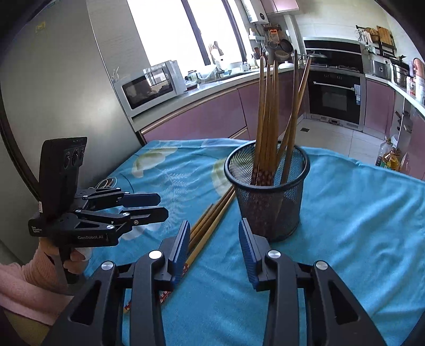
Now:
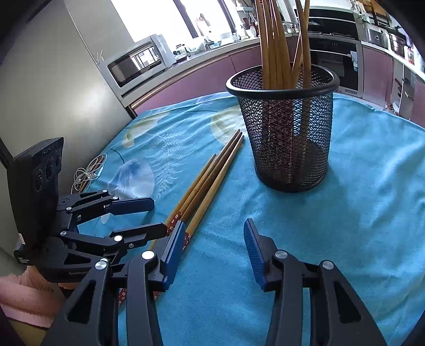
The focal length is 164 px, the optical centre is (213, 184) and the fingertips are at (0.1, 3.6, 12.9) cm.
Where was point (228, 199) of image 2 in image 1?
[219, 242]
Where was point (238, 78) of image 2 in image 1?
[234, 155]
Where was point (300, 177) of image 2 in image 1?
[272, 233]
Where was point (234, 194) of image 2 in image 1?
[223, 239]
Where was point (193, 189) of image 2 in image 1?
[193, 230]
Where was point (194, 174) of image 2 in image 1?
[195, 218]
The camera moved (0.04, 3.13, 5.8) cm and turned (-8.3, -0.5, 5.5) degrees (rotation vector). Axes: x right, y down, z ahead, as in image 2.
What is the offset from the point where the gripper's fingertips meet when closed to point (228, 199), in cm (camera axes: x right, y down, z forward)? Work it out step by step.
In image 1: (219, 242)
Lens distortion: too large to triangulate
Depth by eye ≈ 16.4 cm
Right of the camera = (x - centre x) · depth / focal length = (228 - 213) · 16.4 / 164 = 1.5 cm
Down from the camera = (y - centre y) · depth / focal length = (199 - 184) · 16.4 / 164 = 1.5 cm
Offset = (right, down, depth) - fingertips = (1.5, 1.5, 16.4) - (0.1, 3.6, 12.9) = (1.4, -2.1, 3.5) cm
Between the fingers? no
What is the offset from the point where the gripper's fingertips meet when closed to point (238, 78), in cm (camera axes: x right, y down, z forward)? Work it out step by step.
In image 1: (234, 155)
Lens distortion: too large to triangulate
Depth by eye ≈ 12.2 cm
Right of the camera ≈ 2.2 cm
Down from the camera ≈ -9.3 cm
Offset = (right, down, depth) - fingertips = (2.2, -9.3, 12.2) - (0.1, 3.6, 12.9) = (2.1, -12.9, -0.7) cm
Between the fingers? no
